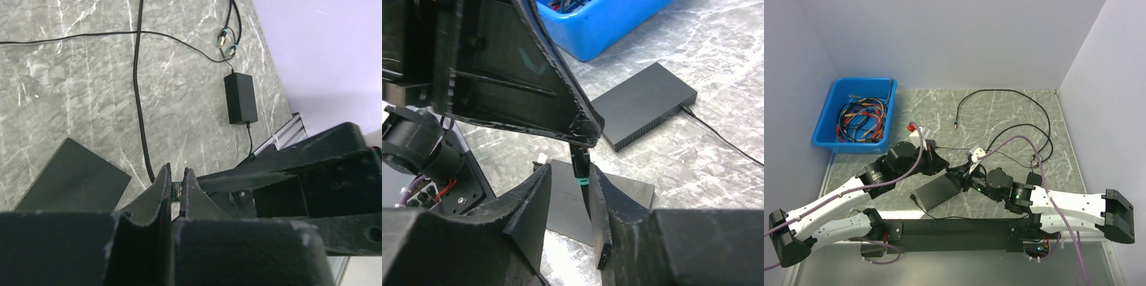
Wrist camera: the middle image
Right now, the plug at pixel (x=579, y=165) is 9 mm from the gripper tips.
